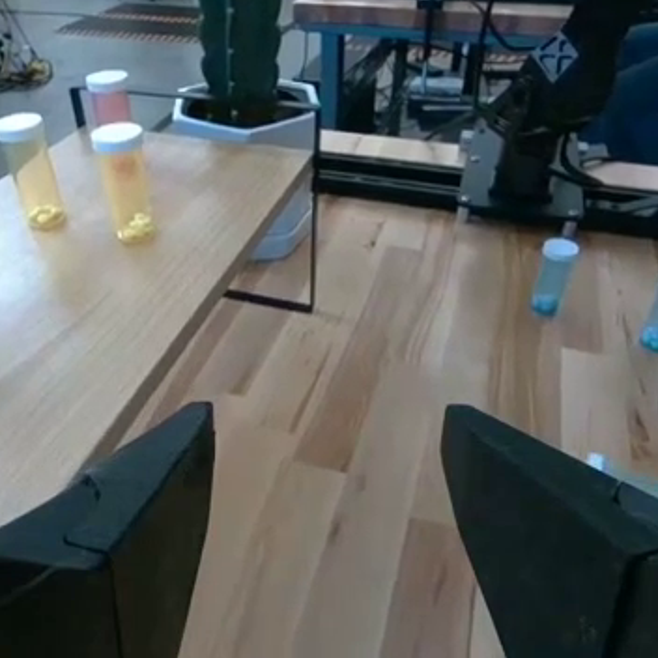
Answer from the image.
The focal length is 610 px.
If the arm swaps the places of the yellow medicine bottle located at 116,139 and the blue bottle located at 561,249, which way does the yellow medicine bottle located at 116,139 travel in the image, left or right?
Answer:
right
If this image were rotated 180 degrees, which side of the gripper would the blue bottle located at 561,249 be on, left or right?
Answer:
left
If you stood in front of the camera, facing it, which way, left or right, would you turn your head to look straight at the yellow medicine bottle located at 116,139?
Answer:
right
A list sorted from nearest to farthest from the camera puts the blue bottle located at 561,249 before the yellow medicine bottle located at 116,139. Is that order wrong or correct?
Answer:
wrong
